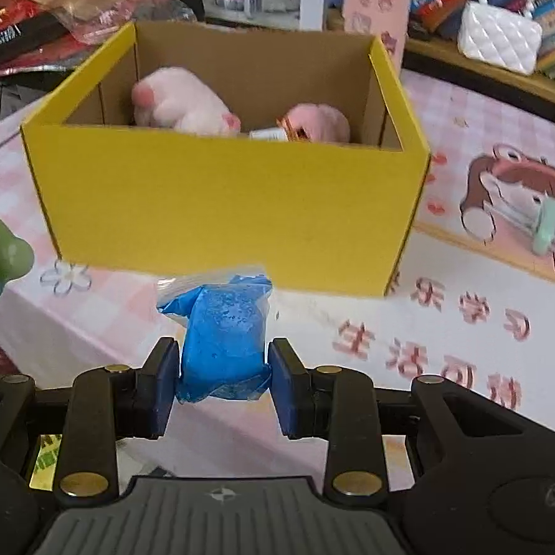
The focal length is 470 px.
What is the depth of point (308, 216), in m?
0.272
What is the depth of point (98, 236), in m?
0.313
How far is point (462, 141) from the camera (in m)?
0.479
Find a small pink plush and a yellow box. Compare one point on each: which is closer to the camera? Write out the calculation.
Small pink plush: pixel (169, 99), depth ≈ 38.9 cm
Yellow box: pixel (128, 197), depth ≈ 28.5 cm
Compare the depths: 28.5 < 38.9
Answer: yellow box
